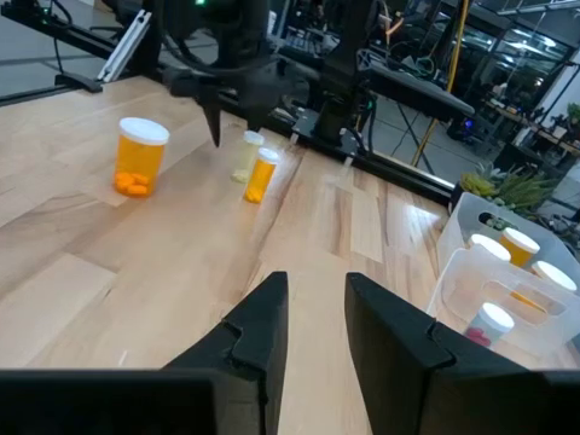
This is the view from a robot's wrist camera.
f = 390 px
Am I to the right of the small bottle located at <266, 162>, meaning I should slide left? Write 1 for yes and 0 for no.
1
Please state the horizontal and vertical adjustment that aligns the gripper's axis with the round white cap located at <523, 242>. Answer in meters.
The gripper should go 0.250 meters right and 0.116 meters down.
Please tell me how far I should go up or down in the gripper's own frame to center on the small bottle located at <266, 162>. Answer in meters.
The up/down offset of the small bottle located at <266, 162> from the tool axis, in the end effector's frame, is 0.042 meters down.
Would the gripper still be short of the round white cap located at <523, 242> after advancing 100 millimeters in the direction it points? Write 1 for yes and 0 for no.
1
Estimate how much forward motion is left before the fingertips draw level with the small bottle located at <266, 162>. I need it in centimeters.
Approximately 34.5 centimeters.
